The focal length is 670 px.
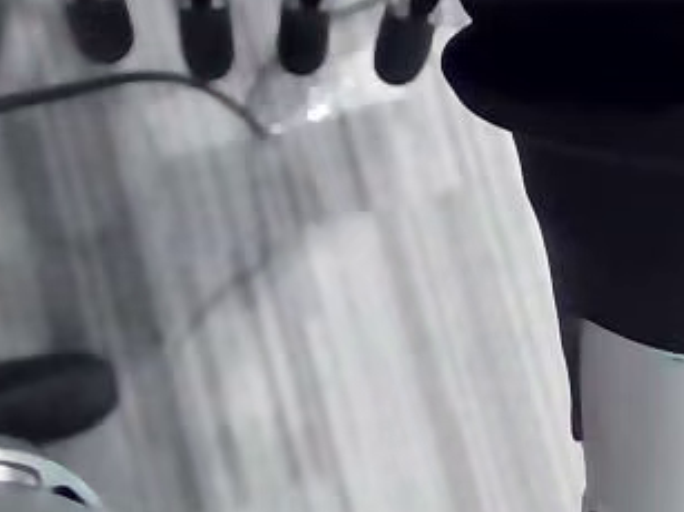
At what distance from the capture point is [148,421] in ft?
1.986

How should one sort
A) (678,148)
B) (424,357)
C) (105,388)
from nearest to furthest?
(678,148) < (105,388) < (424,357)

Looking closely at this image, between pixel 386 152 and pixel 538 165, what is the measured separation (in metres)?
0.652

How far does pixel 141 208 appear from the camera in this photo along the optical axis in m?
0.610

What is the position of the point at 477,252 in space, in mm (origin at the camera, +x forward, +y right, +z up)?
(743, 142, 6)

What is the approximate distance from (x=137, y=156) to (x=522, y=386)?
0.462 meters

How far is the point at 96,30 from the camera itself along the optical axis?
0.489 feet

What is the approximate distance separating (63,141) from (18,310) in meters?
0.155

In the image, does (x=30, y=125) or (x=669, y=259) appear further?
(x=30, y=125)

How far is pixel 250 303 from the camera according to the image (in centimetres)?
64.6

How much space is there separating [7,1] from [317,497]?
54.3 centimetres

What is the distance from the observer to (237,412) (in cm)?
63.6

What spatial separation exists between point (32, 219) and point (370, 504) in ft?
1.361

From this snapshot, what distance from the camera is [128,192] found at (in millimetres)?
607

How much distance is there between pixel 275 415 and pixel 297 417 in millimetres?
22

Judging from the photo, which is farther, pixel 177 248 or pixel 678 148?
pixel 177 248

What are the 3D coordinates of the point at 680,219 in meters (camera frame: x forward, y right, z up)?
(0.058, 0.027, 0.003)

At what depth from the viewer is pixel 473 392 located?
28.73 inches

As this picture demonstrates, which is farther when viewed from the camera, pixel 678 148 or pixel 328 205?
pixel 328 205

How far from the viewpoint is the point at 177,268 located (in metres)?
0.621

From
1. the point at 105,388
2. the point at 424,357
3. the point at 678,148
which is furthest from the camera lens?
the point at 424,357

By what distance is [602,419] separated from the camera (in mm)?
79

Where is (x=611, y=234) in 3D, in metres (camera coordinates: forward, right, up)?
(0.063, 0.023, 0.002)
